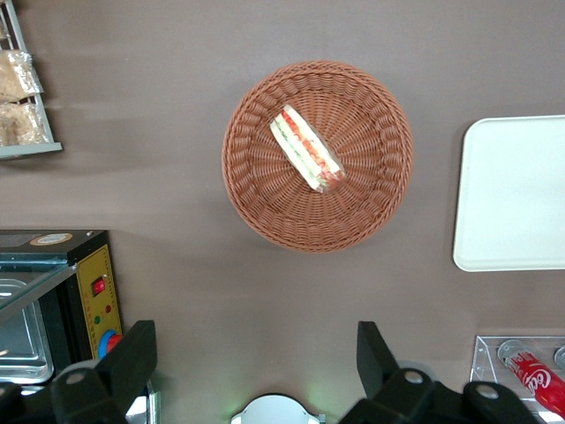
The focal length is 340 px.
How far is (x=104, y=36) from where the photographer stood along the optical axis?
543 mm

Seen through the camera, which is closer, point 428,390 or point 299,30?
point 428,390

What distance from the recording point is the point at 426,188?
585mm

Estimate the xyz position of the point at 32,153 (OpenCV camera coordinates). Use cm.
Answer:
(-41.6, -10.4, 56.0)

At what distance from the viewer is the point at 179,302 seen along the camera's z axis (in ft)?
2.187

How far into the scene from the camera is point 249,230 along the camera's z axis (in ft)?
2.034

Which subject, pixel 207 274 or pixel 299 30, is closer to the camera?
pixel 299 30

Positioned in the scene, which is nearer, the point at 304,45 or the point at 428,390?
the point at 428,390

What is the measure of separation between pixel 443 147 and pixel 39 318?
2.366 feet

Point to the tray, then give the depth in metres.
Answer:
(517, 193), 0.578 metres

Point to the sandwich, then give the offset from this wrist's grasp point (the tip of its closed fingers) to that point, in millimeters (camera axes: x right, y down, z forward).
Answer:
(306, 149), offset (43, -146, 317)

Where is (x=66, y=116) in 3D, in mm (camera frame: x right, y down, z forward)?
(-372, -171, 580)

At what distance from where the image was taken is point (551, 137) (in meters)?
0.551

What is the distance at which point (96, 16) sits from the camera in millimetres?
536

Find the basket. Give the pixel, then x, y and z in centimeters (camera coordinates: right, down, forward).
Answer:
(256, 190), at (-4.9, -4.5, 58.5)

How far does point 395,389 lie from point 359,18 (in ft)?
1.824

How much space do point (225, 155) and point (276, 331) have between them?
0.361 meters

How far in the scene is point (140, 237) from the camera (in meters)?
0.634

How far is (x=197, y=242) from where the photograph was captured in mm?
631

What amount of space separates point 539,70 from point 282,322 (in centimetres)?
60.6
